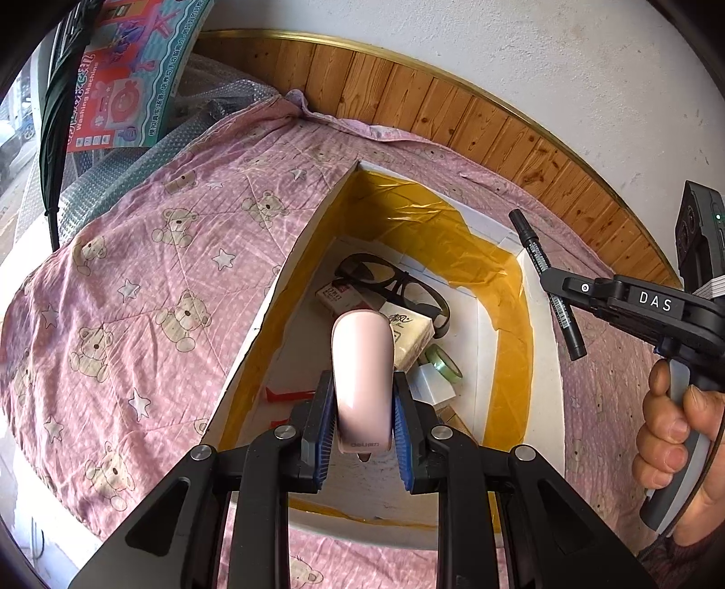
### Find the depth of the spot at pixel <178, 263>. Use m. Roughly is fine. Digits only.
0.27

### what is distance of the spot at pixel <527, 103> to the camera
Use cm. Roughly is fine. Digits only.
41

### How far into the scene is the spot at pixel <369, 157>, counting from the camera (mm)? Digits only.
488

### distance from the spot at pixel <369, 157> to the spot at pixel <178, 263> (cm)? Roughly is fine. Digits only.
40

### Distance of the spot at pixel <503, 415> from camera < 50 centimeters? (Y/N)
Y

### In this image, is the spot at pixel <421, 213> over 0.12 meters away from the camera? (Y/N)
Y

